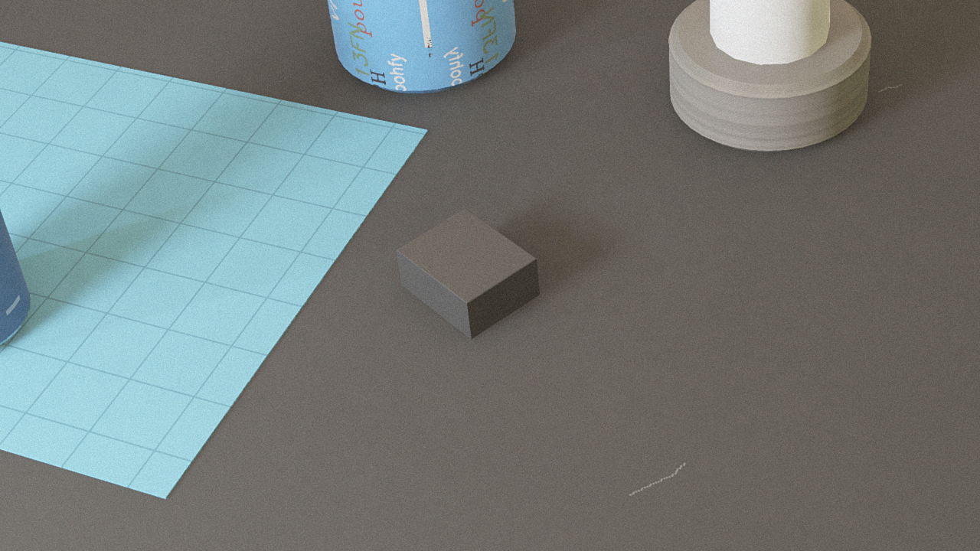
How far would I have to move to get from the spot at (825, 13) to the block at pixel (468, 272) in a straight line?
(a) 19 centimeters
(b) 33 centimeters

(a)

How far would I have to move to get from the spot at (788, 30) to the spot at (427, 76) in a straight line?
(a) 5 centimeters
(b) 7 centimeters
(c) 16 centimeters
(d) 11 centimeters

(c)

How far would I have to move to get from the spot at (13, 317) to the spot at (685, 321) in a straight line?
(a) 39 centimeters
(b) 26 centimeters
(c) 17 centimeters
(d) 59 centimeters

(b)

